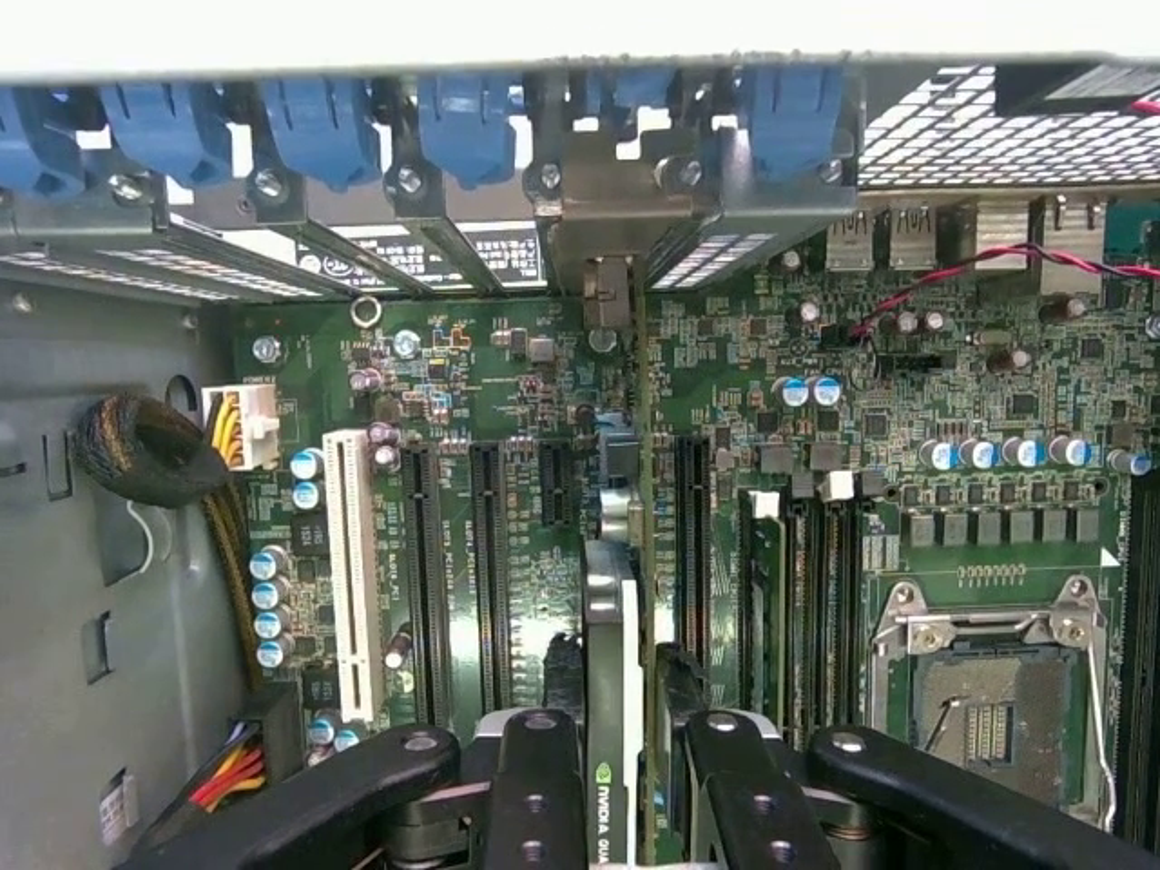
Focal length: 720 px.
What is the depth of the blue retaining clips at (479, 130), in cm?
9.5
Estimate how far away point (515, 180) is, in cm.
10.4
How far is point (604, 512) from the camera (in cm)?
16.4
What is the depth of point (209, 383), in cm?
20.9
